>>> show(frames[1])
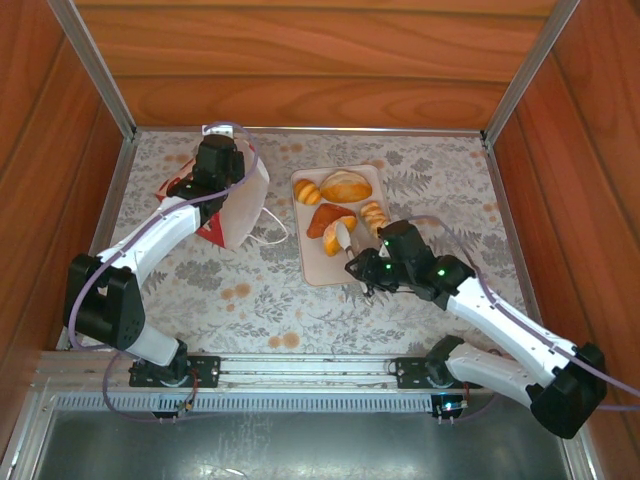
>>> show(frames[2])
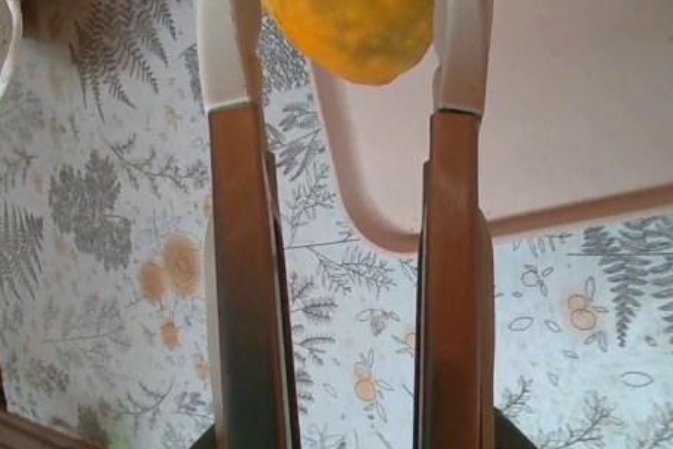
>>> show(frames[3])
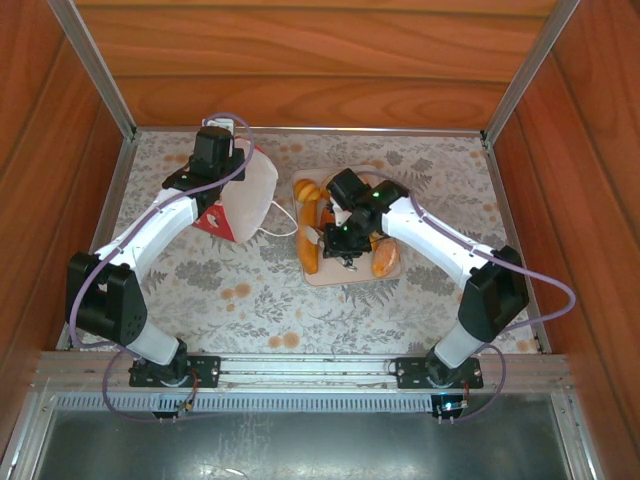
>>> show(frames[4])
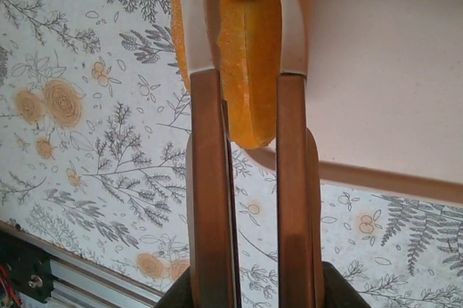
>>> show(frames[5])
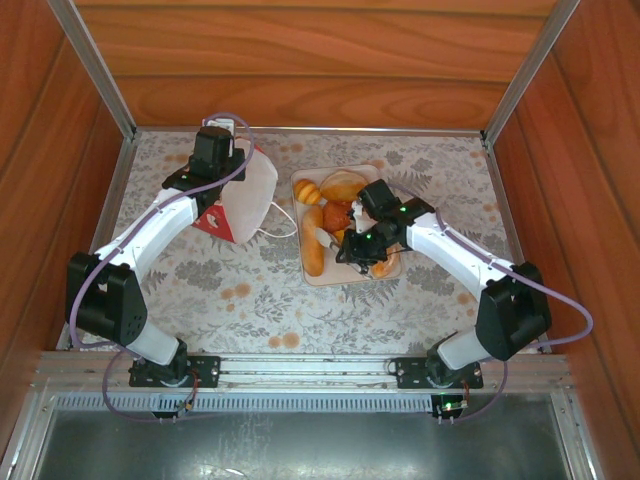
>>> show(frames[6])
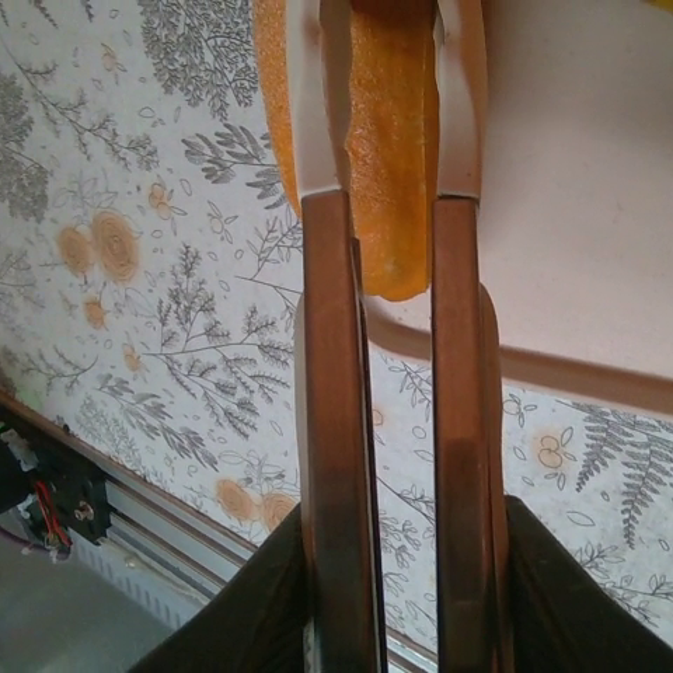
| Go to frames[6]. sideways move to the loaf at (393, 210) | 0.3 centimetres to the left. |
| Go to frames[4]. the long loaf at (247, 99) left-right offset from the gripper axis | 0.3 centimetres to the left. |
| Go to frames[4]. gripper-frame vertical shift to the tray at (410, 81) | 2.9 centimetres up. |
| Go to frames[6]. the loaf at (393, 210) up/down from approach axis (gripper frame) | 3.9 centimetres up. |
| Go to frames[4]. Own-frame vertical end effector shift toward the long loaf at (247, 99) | Up. |
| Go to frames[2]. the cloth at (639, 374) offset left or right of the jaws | 10.2 centimetres to the right. |
